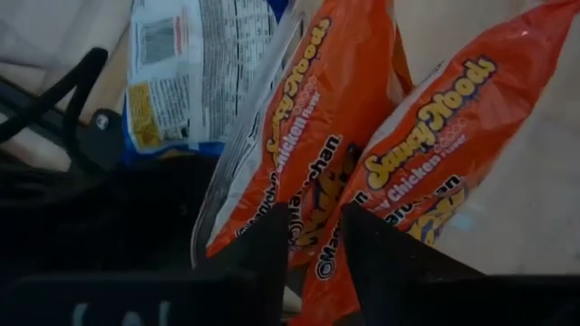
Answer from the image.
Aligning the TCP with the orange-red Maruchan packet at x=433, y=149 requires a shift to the right.
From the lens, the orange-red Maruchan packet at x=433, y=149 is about 10 centimeters away.
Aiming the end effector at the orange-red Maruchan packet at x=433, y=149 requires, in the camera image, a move up.
